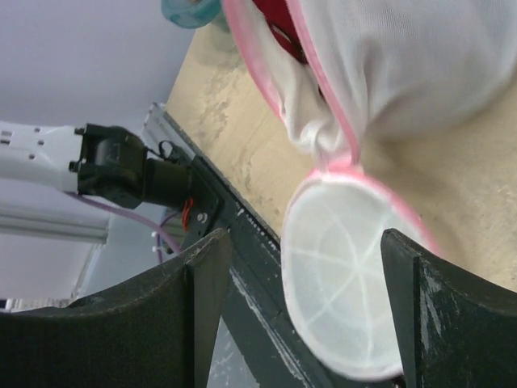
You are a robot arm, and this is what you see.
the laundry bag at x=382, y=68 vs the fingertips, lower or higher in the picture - higher
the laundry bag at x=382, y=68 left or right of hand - right
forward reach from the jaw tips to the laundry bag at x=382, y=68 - 0.106 m
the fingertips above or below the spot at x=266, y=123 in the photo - below
